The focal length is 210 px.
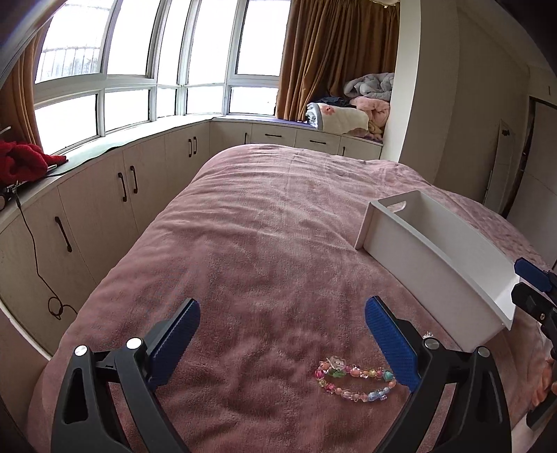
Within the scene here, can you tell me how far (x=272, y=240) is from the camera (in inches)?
13.32

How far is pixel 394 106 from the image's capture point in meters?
1.26

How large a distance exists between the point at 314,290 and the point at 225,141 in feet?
5.44

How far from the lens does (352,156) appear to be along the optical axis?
160.9 centimetres

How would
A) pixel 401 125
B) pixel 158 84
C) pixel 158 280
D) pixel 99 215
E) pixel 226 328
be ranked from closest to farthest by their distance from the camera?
1. pixel 226 328
2. pixel 158 280
3. pixel 99 215
4. pixel 401 125
5. pixel 158 84

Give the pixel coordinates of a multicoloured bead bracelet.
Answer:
[353, 380]

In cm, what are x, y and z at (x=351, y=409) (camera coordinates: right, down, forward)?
(7.0, 16.7, 15.5)

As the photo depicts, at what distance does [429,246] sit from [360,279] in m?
0.11

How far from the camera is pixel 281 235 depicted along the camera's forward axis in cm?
35.5

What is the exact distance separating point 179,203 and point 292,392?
40.6cm

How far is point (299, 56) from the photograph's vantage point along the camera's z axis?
1.48 meters

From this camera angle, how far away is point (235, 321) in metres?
0.22

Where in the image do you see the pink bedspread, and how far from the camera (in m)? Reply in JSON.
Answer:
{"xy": [265, 223], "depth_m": 0.375}

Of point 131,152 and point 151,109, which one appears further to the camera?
point 151,109

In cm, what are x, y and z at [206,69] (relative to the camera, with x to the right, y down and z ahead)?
(-82.0, -188.2, 168.2)

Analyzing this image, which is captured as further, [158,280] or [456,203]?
[456,203]

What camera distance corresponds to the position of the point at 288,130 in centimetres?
153.3

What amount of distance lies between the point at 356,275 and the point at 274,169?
40.5 centimetres

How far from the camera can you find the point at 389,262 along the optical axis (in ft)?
1.05
